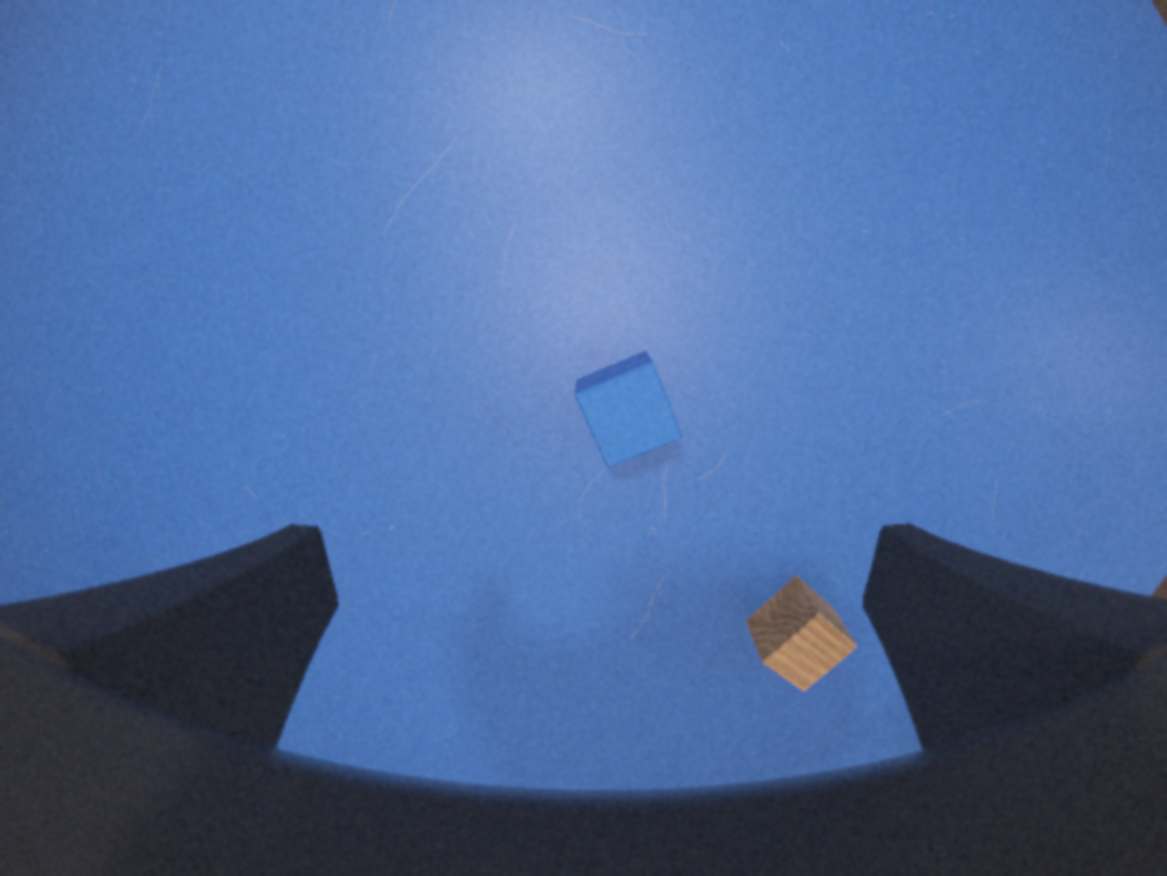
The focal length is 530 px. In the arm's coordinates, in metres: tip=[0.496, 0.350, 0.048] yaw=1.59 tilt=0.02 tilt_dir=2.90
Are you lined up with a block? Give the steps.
Block: pixel (626, 409)
Where the gripper would land: (598, 428)
Error right in the image: about 0.009 m
Error up in the image: about 0.007 m
Image right, in the arm's axes = (cos(yaw), sin(yaw)) = (cos(1.59), sin(1.59)) = (-0.019, 1.000)
Image up, in the arm's axes = (-sin(yaw), cos(yaw)) = (-1.000, -0.019)
Move = error right * image right + error up * image up = 0.009 * (-0.019, 1.000) + 0.007 * (-1.000, -0.019) = (-0.007, 0.009) m
New position = tip + move = (0.496, 0.350) + (-0.007, 0.009) = (0.489, 0.359) m
Distance to move = sqrt((-0.007)^2 + 0.009^2) = 0.011 m
Lined up (within 0.02 m)? 0.011 < 0.02, so yes
